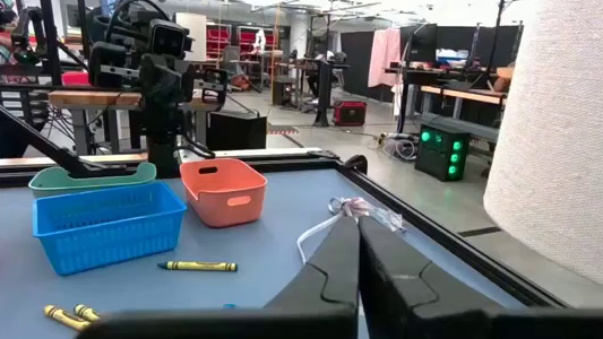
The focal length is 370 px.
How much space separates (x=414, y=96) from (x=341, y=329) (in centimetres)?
434.2

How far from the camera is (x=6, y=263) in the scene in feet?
1.360

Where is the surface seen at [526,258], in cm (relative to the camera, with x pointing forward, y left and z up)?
(212.5, -134.6, -53.1)

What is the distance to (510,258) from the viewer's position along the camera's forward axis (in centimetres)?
212.0

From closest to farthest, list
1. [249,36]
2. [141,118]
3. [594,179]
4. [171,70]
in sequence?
[594,179], [171,70], [141,118], [249,36]

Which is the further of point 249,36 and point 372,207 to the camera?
point 249,36

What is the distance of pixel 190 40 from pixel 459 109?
3.407 metres

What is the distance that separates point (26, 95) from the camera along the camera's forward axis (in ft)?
5.938

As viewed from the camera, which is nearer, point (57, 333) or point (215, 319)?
point (215, 319)

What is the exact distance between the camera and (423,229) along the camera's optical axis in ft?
1.781

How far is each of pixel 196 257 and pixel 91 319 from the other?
0.132 m

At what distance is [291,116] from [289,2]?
1404 millimetres

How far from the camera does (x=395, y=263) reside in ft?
0.241

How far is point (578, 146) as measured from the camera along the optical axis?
0.134m

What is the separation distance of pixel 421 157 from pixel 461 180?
43.5cm

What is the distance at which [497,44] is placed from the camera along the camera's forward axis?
10.984ft

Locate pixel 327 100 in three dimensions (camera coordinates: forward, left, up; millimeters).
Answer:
(4867, -347, 915)

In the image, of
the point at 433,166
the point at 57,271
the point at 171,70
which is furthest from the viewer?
the point at 433,166

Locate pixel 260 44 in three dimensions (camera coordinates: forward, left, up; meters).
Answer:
(4.590, 0.498, 1.541)

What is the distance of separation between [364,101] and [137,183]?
508.7cm

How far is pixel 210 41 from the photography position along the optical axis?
14.642ft

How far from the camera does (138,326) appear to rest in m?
0.035

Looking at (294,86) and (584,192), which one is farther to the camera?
(294,86)
